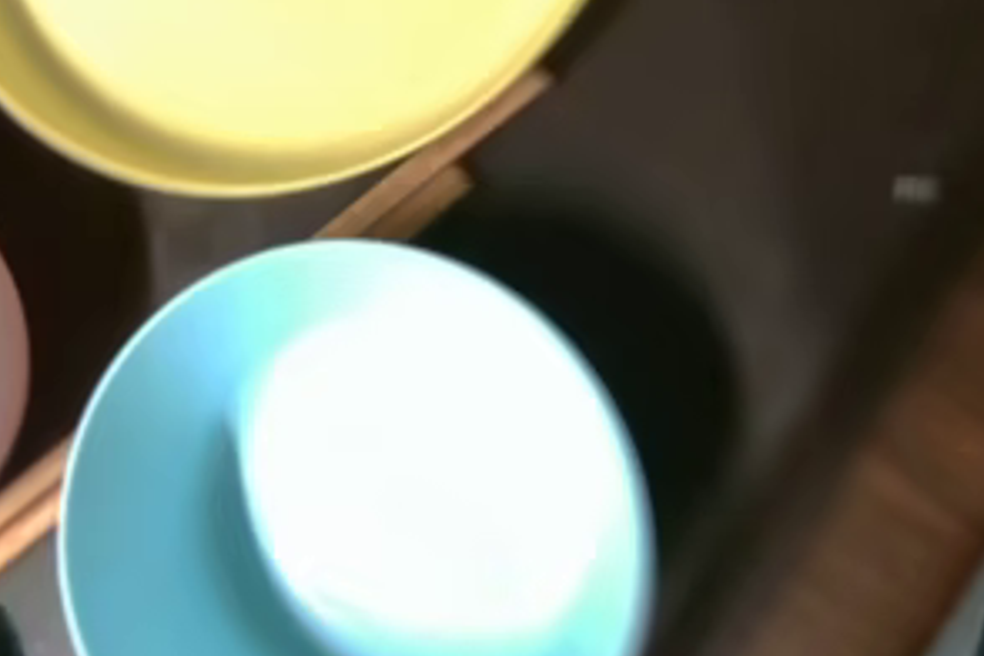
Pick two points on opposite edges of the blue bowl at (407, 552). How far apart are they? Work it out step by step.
Actual size ≈ 12.1 cm
Endpoints: (61, 552), (650, 552)
Size in the image = 650 - 61 = 589 px
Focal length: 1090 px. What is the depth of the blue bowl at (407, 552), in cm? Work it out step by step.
Distance from the camera = focal length × actual size / size in the image = 1090 × 12.1 / 589 = 22.4 cm
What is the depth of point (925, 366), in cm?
24.5
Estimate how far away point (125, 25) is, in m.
0.282
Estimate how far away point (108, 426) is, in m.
0.225
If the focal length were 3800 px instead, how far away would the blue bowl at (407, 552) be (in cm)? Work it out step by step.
Distance from the camera = focal length × actual size / size in the image = 3800 × 12.1 / 589 = 78.1 cm
